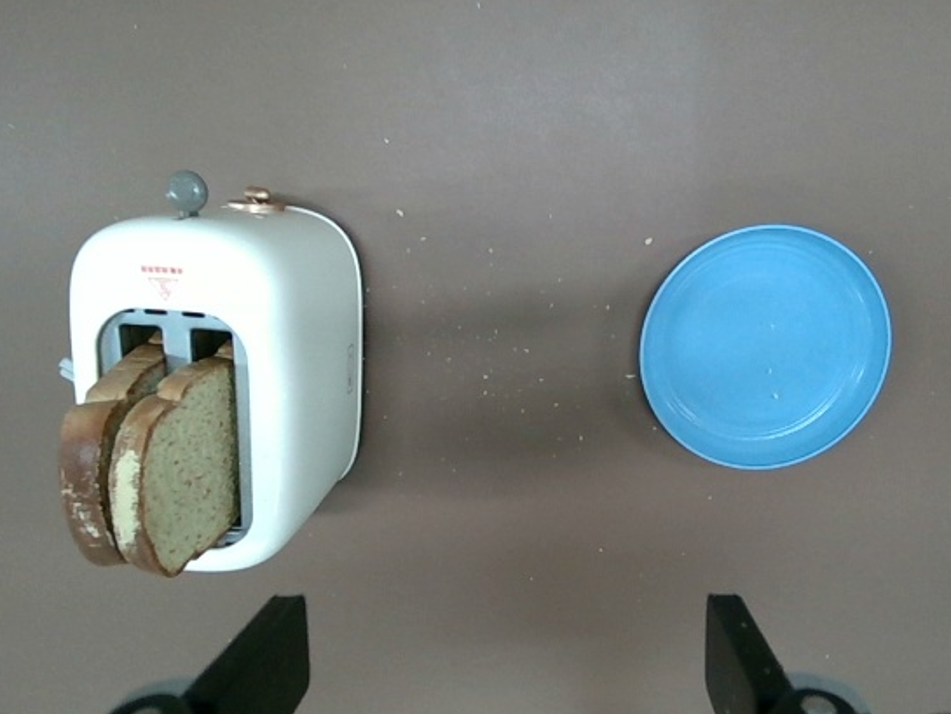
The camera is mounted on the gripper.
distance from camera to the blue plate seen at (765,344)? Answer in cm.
54.8 centimeters.
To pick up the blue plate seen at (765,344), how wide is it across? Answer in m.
0.199 meters.
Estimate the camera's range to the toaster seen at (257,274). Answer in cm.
38.7 centimeters.
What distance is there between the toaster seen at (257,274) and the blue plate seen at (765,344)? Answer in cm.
38.0 centimeters.
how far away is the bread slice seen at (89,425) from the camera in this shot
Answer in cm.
34.2 centimeters.
